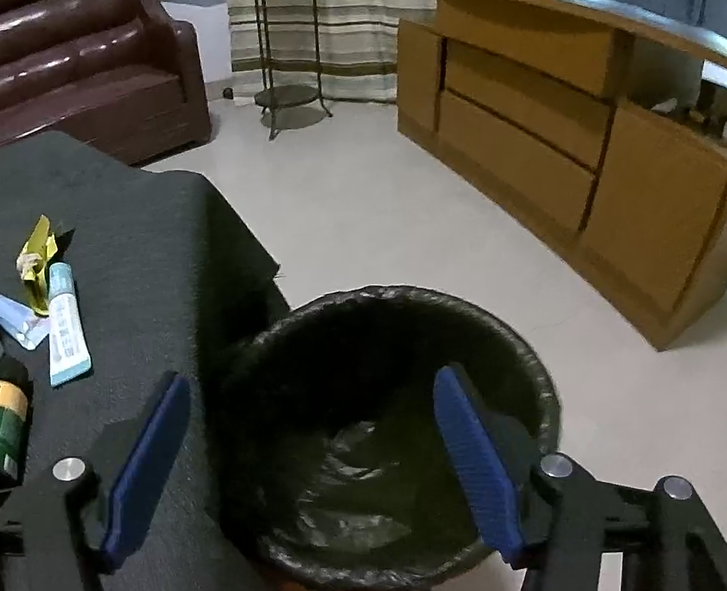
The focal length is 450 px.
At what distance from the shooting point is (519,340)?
31.6cm

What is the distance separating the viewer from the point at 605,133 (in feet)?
2.835

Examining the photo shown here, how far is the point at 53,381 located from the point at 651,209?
102.1 centimetres

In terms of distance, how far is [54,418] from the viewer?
0.156 m

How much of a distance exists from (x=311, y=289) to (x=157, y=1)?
1611 mm

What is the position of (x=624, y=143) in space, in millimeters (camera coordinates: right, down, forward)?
(572, -311, 819)

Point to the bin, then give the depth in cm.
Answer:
(393,432), 41.4 cm

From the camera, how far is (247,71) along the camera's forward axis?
199.0 cm

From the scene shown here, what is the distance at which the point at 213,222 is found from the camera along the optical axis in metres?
0.311

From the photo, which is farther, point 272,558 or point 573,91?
point 573,91

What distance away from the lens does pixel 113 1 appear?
1.512 meters

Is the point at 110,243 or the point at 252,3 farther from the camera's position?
the point at 252,3

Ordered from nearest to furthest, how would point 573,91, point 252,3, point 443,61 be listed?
point 573,91
point 443,61
point 252,3

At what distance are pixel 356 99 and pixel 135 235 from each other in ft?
6.426

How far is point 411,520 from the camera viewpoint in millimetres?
317

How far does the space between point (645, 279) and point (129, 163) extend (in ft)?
5.775

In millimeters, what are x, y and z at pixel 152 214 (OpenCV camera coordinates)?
(-140, -53, 274)

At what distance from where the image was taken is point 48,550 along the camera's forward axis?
45 millimetres
